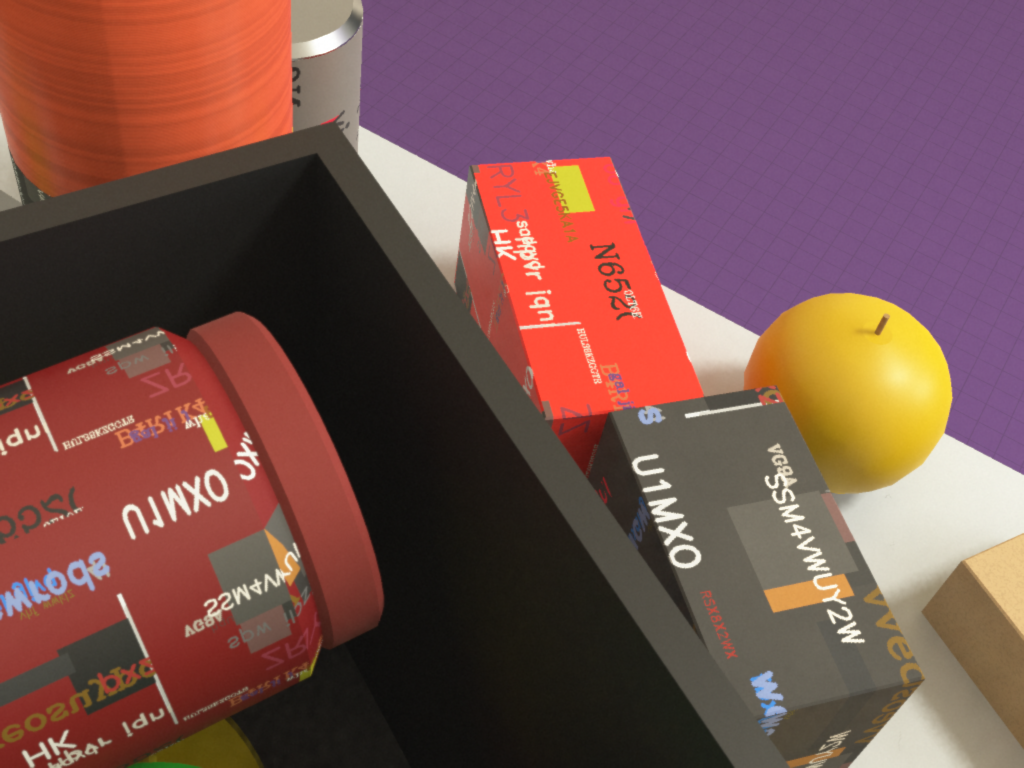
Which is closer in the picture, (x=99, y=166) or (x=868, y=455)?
(x=99, y=166)

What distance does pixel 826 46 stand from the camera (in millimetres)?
2008

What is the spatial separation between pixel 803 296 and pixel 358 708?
51.27 inches

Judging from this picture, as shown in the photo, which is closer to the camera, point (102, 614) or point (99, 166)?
point (102, 614)

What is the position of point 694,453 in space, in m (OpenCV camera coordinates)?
(0.064, 0.024, 0.446)

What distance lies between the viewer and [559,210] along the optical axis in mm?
520

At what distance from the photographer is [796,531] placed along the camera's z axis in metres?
0.431

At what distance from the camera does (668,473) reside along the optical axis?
1.441ft

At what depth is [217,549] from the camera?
244mm

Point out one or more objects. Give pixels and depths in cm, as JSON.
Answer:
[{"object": "box", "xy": [569, 295], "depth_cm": 49.1}]

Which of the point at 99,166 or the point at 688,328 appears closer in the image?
the point at 99,166

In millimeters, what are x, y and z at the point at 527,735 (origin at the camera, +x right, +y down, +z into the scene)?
(4, 89, 319)

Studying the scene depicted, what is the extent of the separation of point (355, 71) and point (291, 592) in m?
0.318

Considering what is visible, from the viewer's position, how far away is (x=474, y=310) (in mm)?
550

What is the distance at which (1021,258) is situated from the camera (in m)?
1.756

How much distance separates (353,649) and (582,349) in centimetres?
13.8

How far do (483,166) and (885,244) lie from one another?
4.334ft

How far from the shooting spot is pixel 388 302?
0.301 meters
